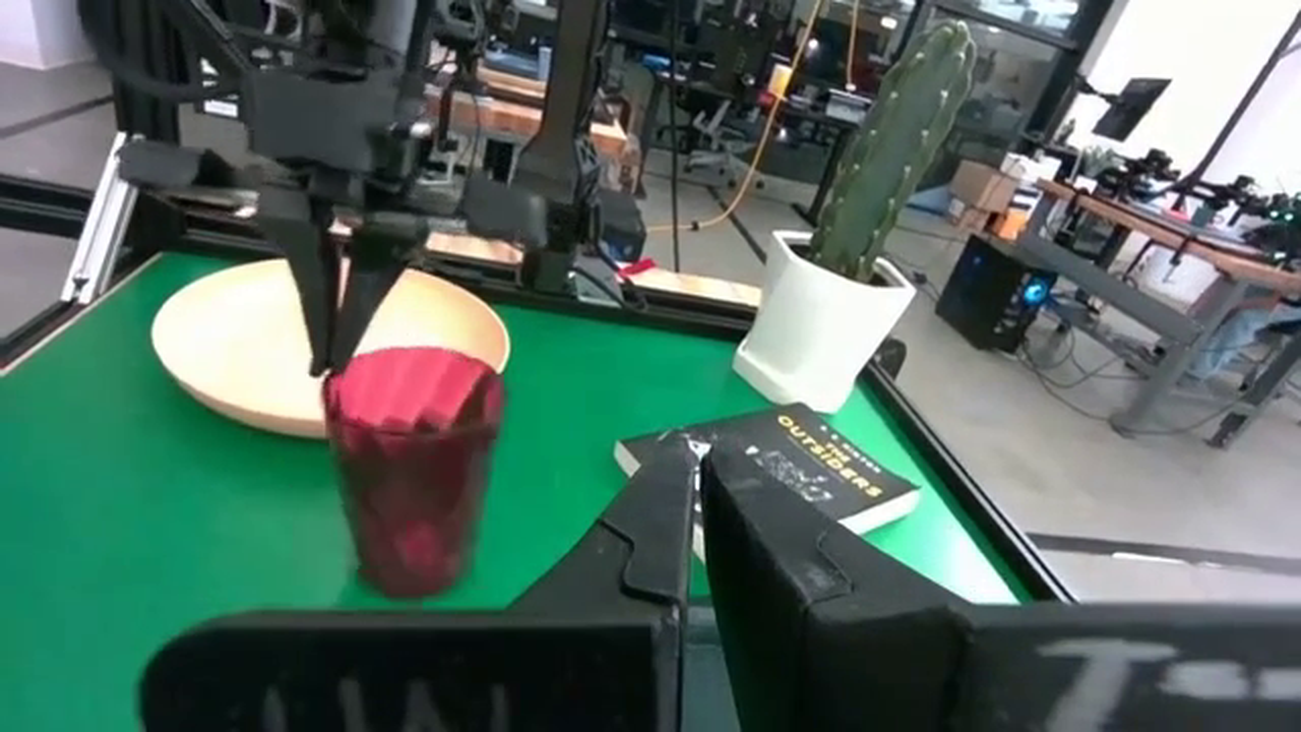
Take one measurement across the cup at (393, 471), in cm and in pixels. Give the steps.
Actual size ≈ 6.6 cm
Opposite edges: (340, 471), (486, 471)
Apparent size = 486 - 340 = 146 px
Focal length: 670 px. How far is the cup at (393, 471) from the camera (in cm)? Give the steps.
Depth = focal length × actual size / apparent size = 670 × 6.6 / 146 = 30.3 cm
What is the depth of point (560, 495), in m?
0.448
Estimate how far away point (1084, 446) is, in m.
2.574
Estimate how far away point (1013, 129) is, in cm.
492.3
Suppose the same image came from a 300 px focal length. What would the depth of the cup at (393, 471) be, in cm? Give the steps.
Depth = focal length × actual size / apparent size = 300 × 6.6 / 146 = 13.6 cm
